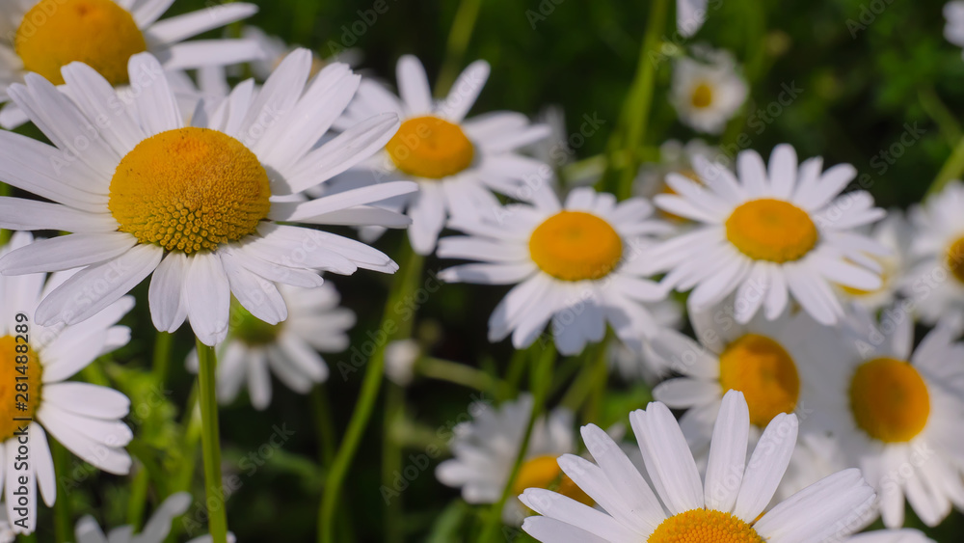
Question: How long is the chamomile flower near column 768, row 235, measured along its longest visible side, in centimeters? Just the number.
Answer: 4.1

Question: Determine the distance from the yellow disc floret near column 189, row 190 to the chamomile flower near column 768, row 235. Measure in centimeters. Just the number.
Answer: 9.8

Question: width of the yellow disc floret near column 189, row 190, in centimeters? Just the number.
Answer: 1.6

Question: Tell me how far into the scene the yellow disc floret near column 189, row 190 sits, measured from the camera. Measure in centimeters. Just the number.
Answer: 15.3

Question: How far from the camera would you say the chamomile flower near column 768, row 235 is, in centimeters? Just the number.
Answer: 19.8

